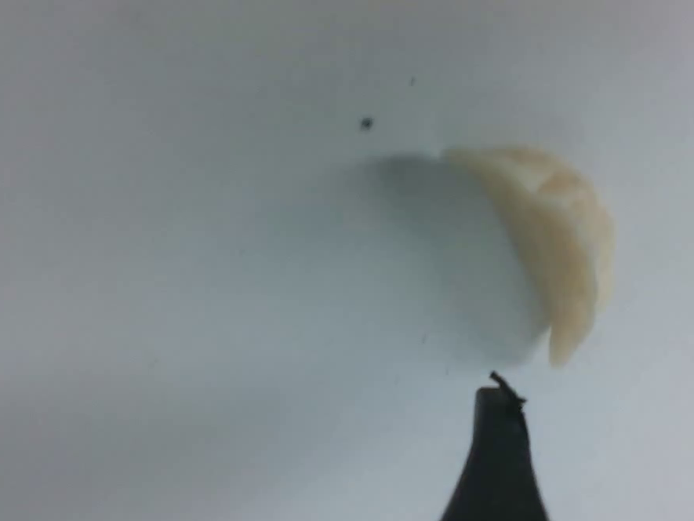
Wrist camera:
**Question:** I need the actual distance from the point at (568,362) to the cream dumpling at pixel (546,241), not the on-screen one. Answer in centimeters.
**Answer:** around 3.4 cm

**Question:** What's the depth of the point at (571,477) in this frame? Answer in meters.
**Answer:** around 0.187 m

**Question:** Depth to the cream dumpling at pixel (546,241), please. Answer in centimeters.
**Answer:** around 17.6 cm

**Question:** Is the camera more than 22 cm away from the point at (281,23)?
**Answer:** no

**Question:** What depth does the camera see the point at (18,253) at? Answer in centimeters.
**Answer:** around 17.6 cm

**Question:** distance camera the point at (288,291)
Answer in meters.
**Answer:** around 0.179 m

